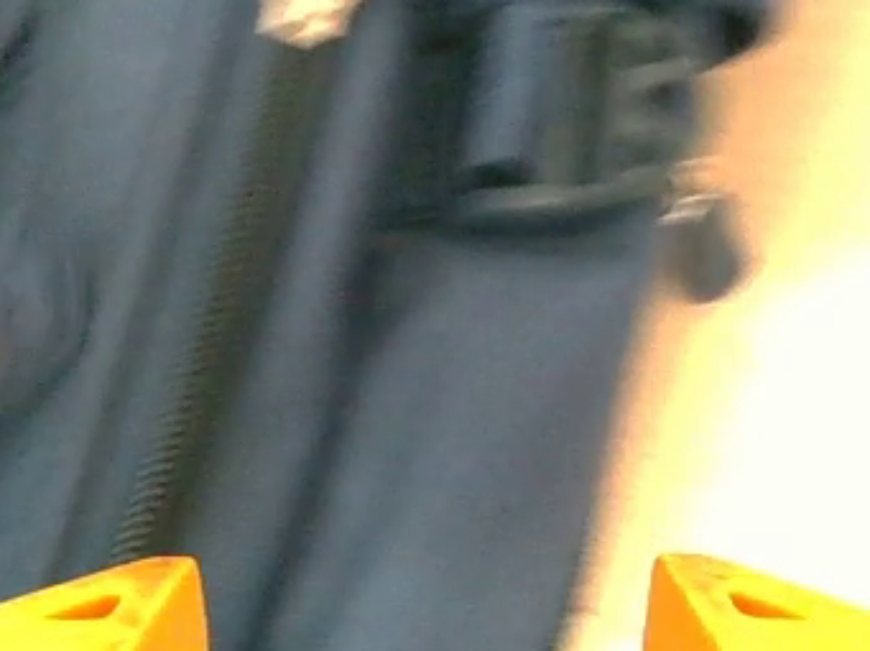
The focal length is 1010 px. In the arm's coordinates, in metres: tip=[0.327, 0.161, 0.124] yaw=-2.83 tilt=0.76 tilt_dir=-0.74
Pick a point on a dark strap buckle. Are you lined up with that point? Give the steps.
Dark strap buckle: at (567, 108)
Spot straight below the gripper: (679, 508)
Error right in the picture ≈ 0.001 m
Error up in the picture ≈ 0.061 m
Picture right, in the arm's axes = (cos(yaw), sin(yaw)) = (cos(-2.83), sin(-2.83)) = (-0.952, -0.307)
Picture up, in the arm's axes = (-sin(yaw), cos(yaw)) = (0.307, -0.952)
Move = error right × picture right + error up × picture up = 0.001 × (-0.952, -0.307) + 0.061 × (0.307, -0.952) = (0.018, -0.058) m
Goal = tip + move = (0.327, 0.161) + (0.018, -0.058) = (0.345, 0.103) m
Length of the move = √(0.018² + (-0.058)²) = 0.061 m
Lined up (within 0.02 m)? 0.061 ≥ 0.02, so no
